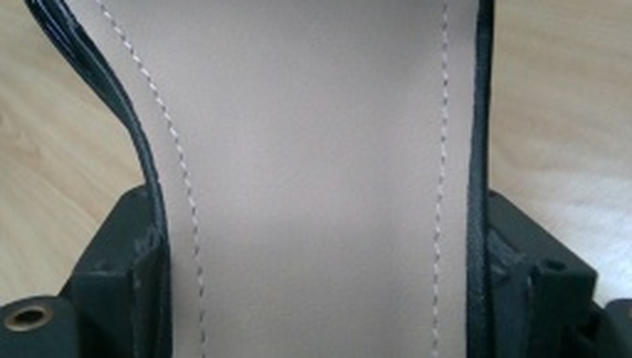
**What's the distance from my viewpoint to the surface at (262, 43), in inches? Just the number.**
3.2

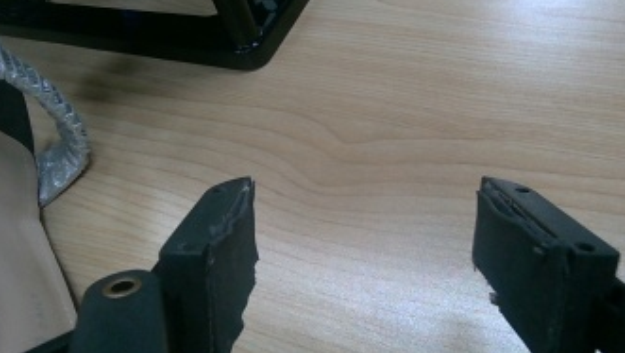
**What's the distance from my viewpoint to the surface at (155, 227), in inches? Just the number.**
7.6

